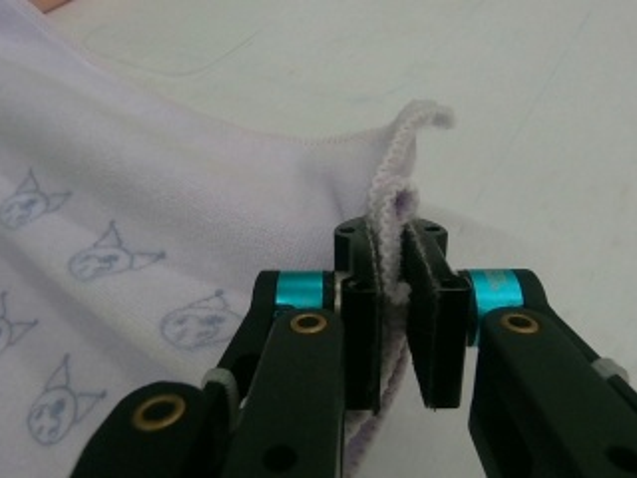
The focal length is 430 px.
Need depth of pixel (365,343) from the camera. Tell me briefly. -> The camera sees pixel (365,343) at a depth of 3.1 in.
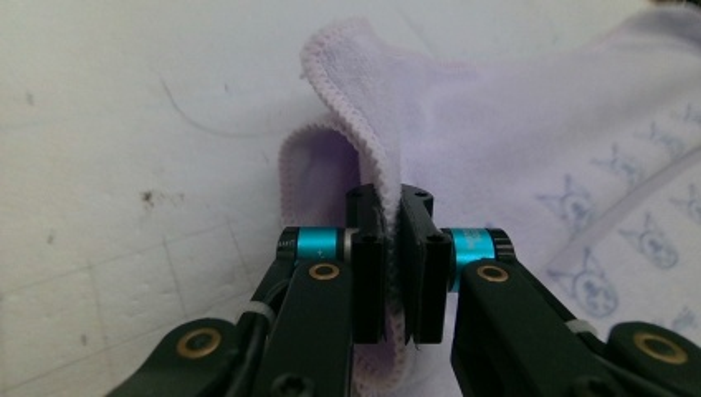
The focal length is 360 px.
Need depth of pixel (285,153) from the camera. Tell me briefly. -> The camera sees pixel (285,153) at a depth of 4.5 in.
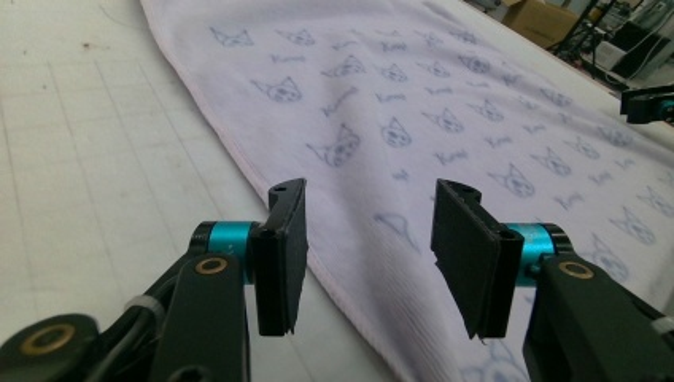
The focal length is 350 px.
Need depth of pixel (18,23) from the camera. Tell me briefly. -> The camera sees pixel (18,23) at a depth of 7.3 in.
